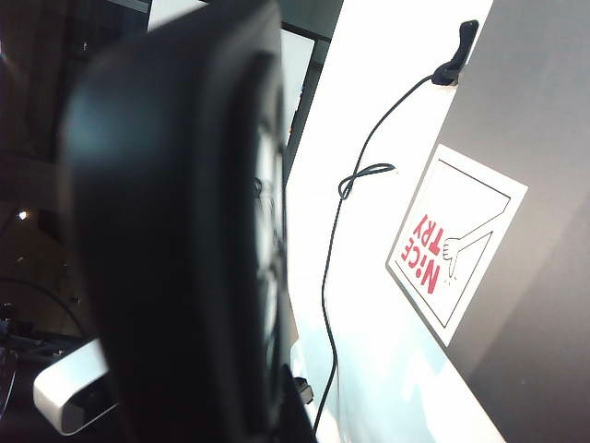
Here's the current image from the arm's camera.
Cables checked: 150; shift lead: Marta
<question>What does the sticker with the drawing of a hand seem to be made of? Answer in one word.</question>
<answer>Paper</answer>
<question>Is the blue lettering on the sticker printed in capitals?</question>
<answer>The lettering on the sticker is red, not blue.</answer>
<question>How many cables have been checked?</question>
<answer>150 cables have been checked.</answer>
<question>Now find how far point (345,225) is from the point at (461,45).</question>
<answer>about 221 millimetres</answer>
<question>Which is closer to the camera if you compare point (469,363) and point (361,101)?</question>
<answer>point (469,363)</answer>
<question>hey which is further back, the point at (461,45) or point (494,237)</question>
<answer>the point at (461,45)</answer>
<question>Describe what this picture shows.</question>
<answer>A blurry black object is close to the camera in front of a white surface with a thin cord on it, next to a grey surface that has a sticker with writing and a line drawing.</answer>
